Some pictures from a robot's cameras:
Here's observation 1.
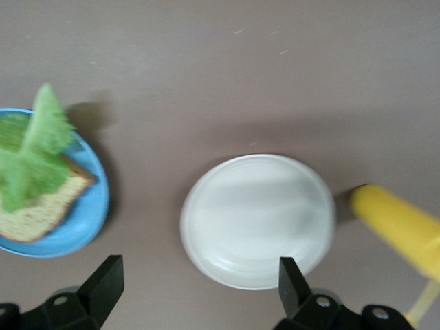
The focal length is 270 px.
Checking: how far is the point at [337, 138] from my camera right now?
around 0.338 meters
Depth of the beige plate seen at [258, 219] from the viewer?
around 0.360 meters
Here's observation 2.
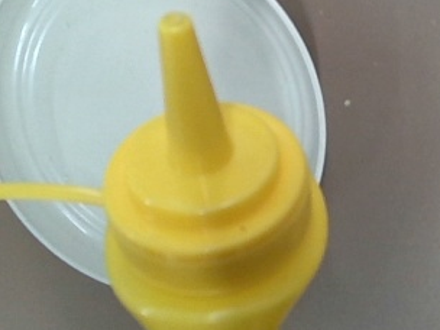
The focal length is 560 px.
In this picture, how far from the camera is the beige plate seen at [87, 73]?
around 0.314 meters
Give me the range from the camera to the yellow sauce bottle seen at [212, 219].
around 0.090 meters
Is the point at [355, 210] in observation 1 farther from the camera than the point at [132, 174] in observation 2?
yes
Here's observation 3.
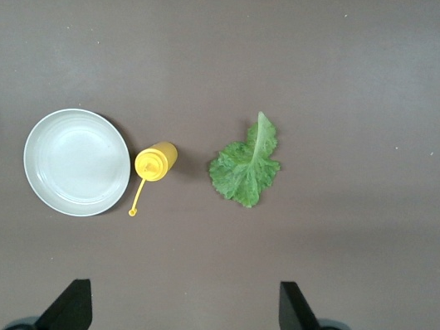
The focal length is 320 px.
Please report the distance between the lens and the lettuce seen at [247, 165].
around 0.576 meters
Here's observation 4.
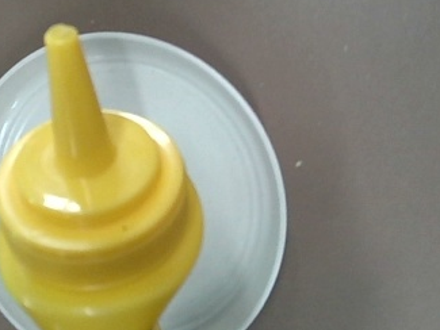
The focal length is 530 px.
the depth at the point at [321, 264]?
around 0.301 meters
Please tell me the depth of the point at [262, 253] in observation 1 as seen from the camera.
around 0.373 meters
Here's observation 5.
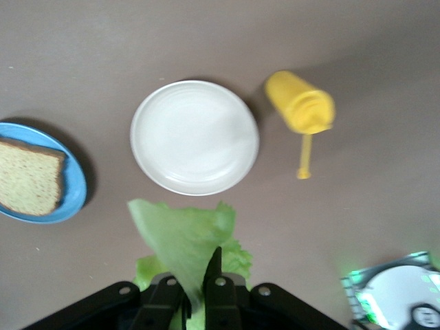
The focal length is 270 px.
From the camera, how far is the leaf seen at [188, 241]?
around 0.135 meters
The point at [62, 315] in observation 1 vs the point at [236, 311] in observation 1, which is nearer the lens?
the point at [62, 315] in observation 1
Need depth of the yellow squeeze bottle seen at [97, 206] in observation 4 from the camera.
around 0.089 meters
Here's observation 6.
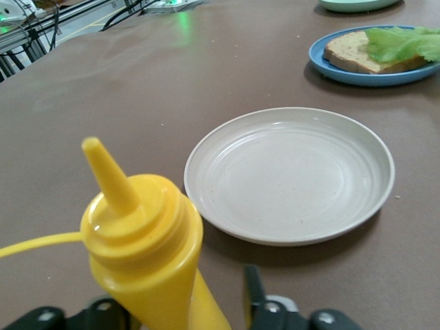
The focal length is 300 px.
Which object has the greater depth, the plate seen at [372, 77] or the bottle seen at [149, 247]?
the plate
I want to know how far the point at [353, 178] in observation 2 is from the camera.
around 0.297 meters
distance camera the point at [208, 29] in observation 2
around 0.281 meters
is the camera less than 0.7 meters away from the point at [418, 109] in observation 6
yes
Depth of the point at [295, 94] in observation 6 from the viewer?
around 0.445 meters
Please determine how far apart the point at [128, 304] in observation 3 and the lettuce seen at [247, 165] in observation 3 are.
around 0.376 meters
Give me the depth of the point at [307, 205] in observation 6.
around 0.276 meters
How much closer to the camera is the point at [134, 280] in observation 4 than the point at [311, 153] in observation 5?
0.370 meters
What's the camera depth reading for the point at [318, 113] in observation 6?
around 0.353 meters
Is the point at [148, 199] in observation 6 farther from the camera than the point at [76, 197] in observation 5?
no
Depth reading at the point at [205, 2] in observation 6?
around 1.021 meters
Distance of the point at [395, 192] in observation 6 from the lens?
around 0.278 meters
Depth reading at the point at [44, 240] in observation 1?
around 0.360 meters
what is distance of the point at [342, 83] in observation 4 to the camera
around 0.284 meters
